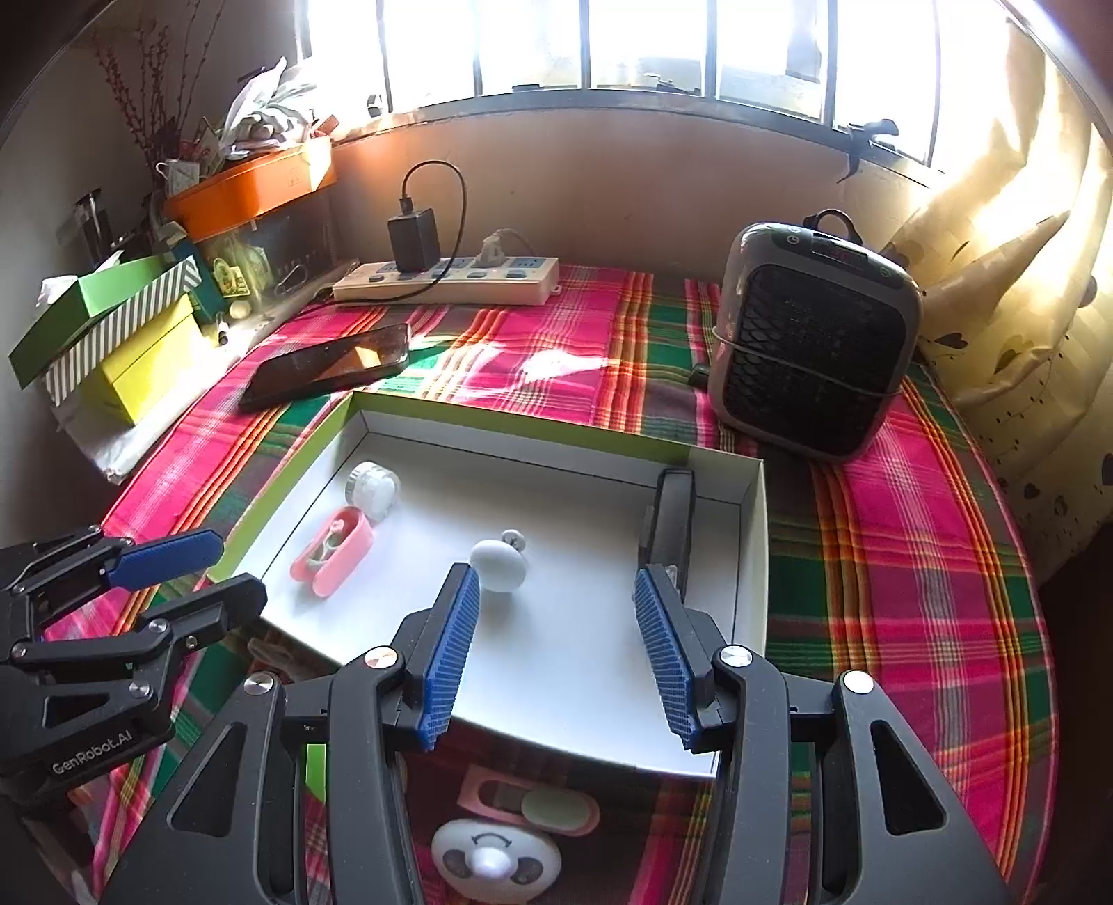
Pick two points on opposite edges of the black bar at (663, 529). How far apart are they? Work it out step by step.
True size ≈ 1.9 cm
Endpoints: (647, 528), (691, 531)
Size in the image = √((691 − 647)² + (531 − 528)²) = 44 px
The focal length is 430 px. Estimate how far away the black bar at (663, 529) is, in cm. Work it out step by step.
Depth = focal length × true size / size in the image = 430 × 1.9 / 44 = 18.6 cm
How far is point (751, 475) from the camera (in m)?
0.198
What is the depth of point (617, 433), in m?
0.209
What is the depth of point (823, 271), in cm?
16.6
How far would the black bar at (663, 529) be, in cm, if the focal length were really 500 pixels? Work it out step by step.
Depth = focal length × true size / size in the image = 500 × 1.9 / 44 = 21.6 cm
